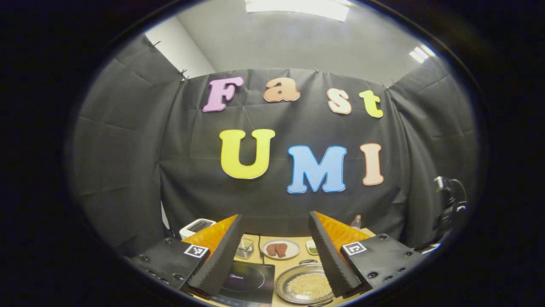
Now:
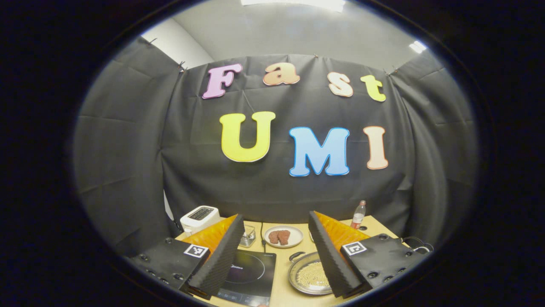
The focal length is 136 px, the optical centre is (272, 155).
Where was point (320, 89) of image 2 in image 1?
[319, 106]
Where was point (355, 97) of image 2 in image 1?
[353, 114]
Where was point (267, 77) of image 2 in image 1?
[267, 93]
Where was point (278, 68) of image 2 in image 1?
[279, 83]
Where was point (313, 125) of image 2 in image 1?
[311, 144]
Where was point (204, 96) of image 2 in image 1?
[204, 109]
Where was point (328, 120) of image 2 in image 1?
[327, 138]
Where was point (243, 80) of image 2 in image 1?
[244, 95]
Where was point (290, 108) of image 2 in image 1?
[290, 125]
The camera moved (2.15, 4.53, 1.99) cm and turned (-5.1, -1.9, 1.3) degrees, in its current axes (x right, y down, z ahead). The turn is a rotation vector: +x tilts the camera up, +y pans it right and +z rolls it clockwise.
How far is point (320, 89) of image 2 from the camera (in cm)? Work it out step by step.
Match in image 1: (319, 106)
Lens distortion: too large to triangulate
Estimated depth ≈ 80.7 cm
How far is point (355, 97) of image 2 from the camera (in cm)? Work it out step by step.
Match in image 1: (353, 114)
Lens distortion: too large to triangulate
Estimated depth ≈ 78.1 cm
